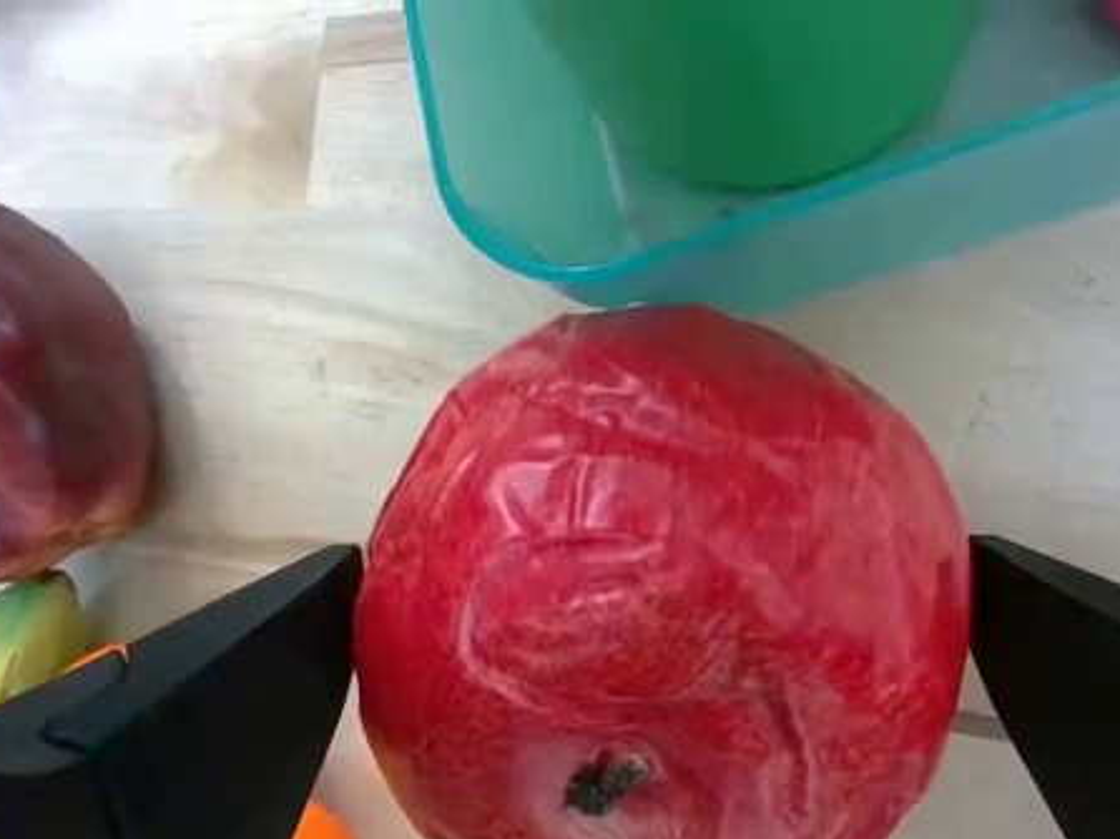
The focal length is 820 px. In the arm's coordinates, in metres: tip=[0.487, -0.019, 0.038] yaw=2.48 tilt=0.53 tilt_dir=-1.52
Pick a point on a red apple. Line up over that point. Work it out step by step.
Red apple: pixel (659, 604)
Where the gripper would land: (682, 589)
Error right in the picture ≈ 0.008 m (as if seen from straight overhead; perspective puts the point's pixel left of the landing spot)
Error up in the picture ≈ 0.004 m
Picture right, in the arm's axes = (cos(yaw), sin(yaw)) = (cos(2.48), sin(2.48)) = (-0.789, 0.614)
Picture up, in the arm's axes = (-sin(yaw), cos(yaw)) = (-0.614, -0.789)
Move = error right · picture right + error up · picture up = 0.008 · (-0.789, 0.614) + 0.004 · (-0.614, -0.789) = (-0.009, 0.002) m
New position = tip + move = (0.487, -0.019) + (-0.009, 0.002) = (0.478, -0.017) m
Length of the move = √((-0.009)² + 0.002²) = 0.009 m
Lined up before the move (within 0.02 m)? 0.009 < 0.02, so yes
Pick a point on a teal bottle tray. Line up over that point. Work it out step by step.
Teal bottle tray: pixel (860, 187)
Where the gripper would land: (682, 589)
Error right in the picture ≈ 0.025 m
Error up in the picture ≈ 0.045 m
Picture right, in the arm's axes = (cos(yaw), sin(yaw)) = (cos(2.48), sin(2.48)) = (-0.789, 0.614)
Picture up, in the arm's axes = (-sin(yaw), cos(yaw)) = (-0.614, -0.789)
Move = error right · picture right + error up · picture up = 0.025 · (-0.789, 0.614) + 0.045 · (-0.614, -0.789) = (-0.047, -0.020) m
New position = tip + move = (0.487, -0.019) + (-0.047, -0.020) = (0.440, -0.039) m
Length of the move = √((-0.047)² + (-0.020)²) = 0.051 m
Lined up before the move (within 0.02 m)? 0.051 ≥ 0.02, so no
